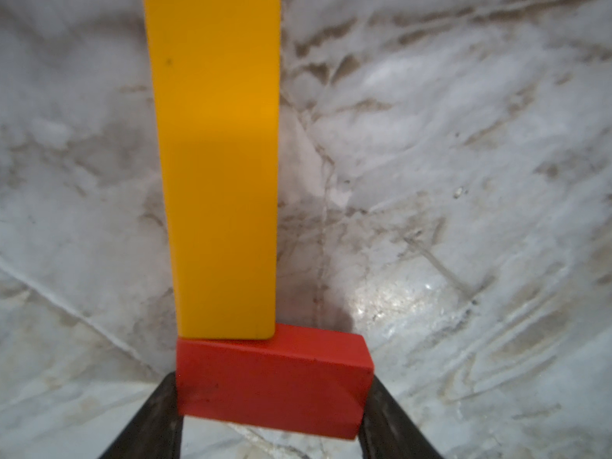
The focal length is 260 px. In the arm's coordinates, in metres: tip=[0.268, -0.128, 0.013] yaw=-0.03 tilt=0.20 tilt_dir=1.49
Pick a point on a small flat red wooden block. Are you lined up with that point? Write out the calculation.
Small flat red wooden block: at (277, 368)
Where the gripper would land: (269, 383)
Gap right in the picture ~ 0.003 m
Gap up in the picture ~ 0.015 m
Picture right, in the arm's axes = (cos(yaw), sin(yaw)) = (cos(-0.03), sin(-0.03)) = (1.000, -0.030)
Picture up, in the arm's axes = (-sin(yaw), cos(yaw)) = (0.030, 1.000)
Move = gap right * picture right + gap up * picture up = 0.003 * (1.000, -0.030) + 0.015 * (0.030, 1.000) = (0.003, 0.015) m
Goal = tip + move = (0.268, -0.128) + (0.003, 0.015) = (0.271, -0.113) m
Distance to move = sqrt(0.003**2 + 0.015**2) = 0.015 m
Lined up (within 0.02 m)? 0.015 < 0.02, so yes
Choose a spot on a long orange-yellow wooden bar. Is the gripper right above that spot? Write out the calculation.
Long orange-yellow wooden bar: at (220, 166)
Where the gripper would land: (269, 383)
Gap right in the picture ~ -0.012 m
Gap up in the picture ~ 0.072 m
Picture right, in the arm's axes = (cos(yaw), sin(yaw)) = (cos(-0.03), sin(-0.03)) = (1.000, -0.030)
Picture up, in the arm's axes = (-sin(yaw), cos(yaw)) = (0.030, 1.000)
Move = gap right * picture right + gap up * picture up = -0.012 * (1.000, -0.030) + 0.072 * (0.030, 1.000) = (-0.010, 0.072) m
Goal = tip + move = (0.268, -0.128) + (-0.010, 0.072) = (0.258, -0.056) m
Distance to move = sqrt((-0.010)**2 + 0.072**2) = 0.073 m
Lined up (within 0.02 m)? 0.073 >= 0.02, so no
